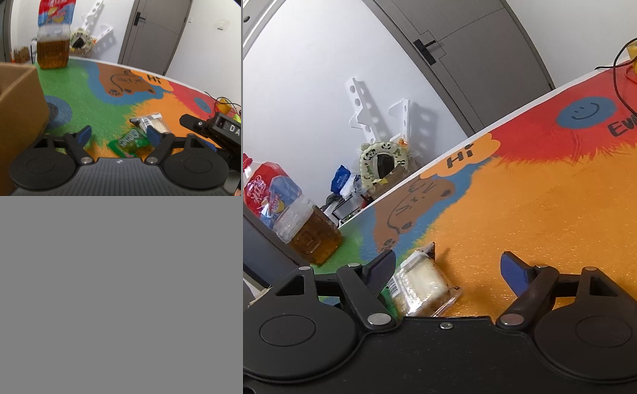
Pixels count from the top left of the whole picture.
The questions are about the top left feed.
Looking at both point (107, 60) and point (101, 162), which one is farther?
point (107, 60)

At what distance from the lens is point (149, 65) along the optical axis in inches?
69.88

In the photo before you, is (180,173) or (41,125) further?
(41,125)

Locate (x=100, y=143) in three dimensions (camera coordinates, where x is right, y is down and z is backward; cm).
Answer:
(-2.8, 6.4, -15.9)

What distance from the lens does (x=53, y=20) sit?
19.3cm

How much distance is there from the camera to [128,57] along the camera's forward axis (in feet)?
5.599

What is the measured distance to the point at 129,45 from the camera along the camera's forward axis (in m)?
1.574

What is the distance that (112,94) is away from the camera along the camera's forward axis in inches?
10.11

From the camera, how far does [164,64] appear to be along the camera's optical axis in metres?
1.731

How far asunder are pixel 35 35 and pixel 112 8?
1.472 meters

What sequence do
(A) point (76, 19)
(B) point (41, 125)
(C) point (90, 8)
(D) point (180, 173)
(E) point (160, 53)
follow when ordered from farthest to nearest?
(E) point (160, 53) → (A) point (76, 19) → (C) point (90, 8) → (B) point (41, 125) → (D) point (180, 173)

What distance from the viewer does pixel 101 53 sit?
65.80 inches

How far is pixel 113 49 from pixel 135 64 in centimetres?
43.4

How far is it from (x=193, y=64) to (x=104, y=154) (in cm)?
143.2

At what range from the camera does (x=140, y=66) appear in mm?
1795

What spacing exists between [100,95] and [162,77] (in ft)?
0.937

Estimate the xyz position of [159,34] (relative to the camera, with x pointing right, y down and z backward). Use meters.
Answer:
(0.615, -1.015, -1.422)

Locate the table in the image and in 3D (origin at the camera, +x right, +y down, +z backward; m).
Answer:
(96, 96), at (-0.049, -0.009, -0.238)
